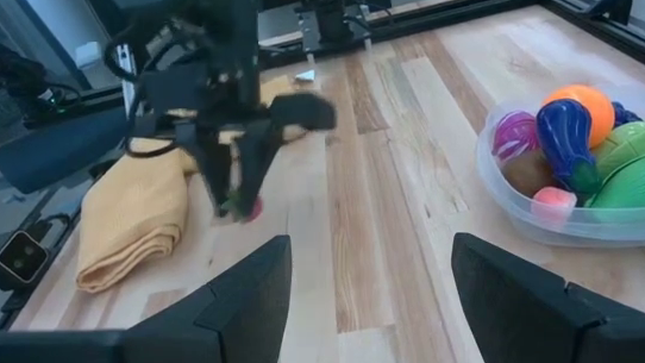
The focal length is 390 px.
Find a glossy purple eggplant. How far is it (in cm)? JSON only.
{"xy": [563, 119], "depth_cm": 28.1}
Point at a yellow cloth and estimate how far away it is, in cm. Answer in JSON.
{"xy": [135, 208], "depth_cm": 44.1}
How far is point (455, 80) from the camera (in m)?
0.541
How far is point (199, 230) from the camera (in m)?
0.418
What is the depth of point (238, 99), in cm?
31.8
